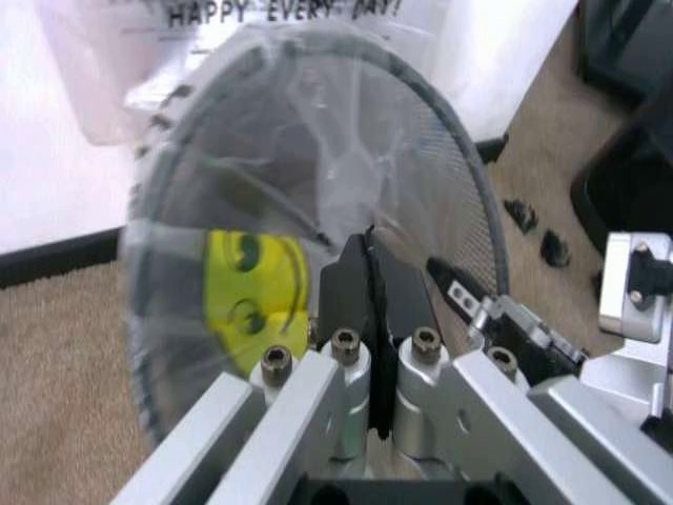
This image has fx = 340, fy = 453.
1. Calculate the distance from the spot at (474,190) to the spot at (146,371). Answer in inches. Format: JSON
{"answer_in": 8.5}
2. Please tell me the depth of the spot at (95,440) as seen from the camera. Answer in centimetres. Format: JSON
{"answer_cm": 41.3}
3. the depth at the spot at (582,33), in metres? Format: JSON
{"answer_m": 0.921}
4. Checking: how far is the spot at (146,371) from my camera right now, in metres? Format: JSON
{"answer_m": 0.155}
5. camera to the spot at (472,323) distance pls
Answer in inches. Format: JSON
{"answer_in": 9.2}
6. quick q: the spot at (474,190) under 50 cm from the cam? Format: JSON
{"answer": true}
